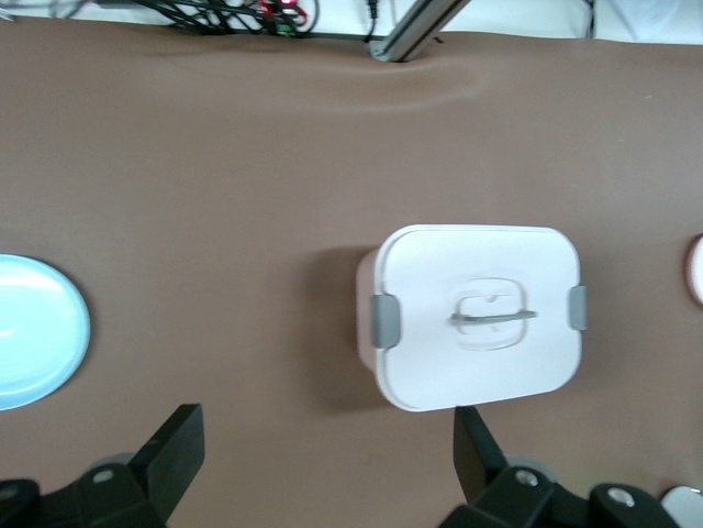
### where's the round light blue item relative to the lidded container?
The round light blue item is to the left of the lidded container.

### What's the z-distance of the box at pixel (475, 315) from the camera?
564 millimeters.

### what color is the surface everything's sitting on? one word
Brown

### How much is the distance from pixel (271, 132) to the box at pixel (475, 315)?
391 millimeters.

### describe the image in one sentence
A container with a white lid and gray side clips sits on a brown surface, with a round light blue item at the left edge, black gripper parts at the bottom and cables along the top.

